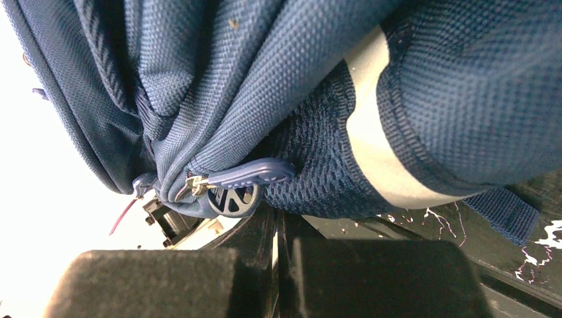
Subtracting the depth of pixel (412, 193) from that of pixel (547, 203) gives 2.7 inches.
Subtracting the depth of pixel (419, 101) from that of pixel (338, 178) gives 0.9 inches.
Subtracting the depth of pixel (226, 283) from that of pixel (237, 77) gives 1.4 inches.
The z-distance from the camera to pixel (484, 226) is 6.7 inches.
The actual distance between pixel (419, 101) and pixel (338, 178) is close to 1.2 inches.
